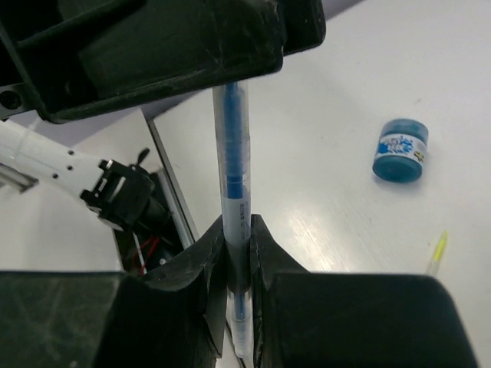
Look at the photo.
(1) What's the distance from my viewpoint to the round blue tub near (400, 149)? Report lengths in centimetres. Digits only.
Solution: 39.9
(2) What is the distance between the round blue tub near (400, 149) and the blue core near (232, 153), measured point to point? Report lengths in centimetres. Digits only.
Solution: 36.9
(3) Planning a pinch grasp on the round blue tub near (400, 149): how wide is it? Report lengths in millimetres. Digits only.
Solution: 66
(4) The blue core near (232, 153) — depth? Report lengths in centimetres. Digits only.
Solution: 9.3
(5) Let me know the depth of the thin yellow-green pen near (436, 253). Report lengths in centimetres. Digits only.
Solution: 38.3
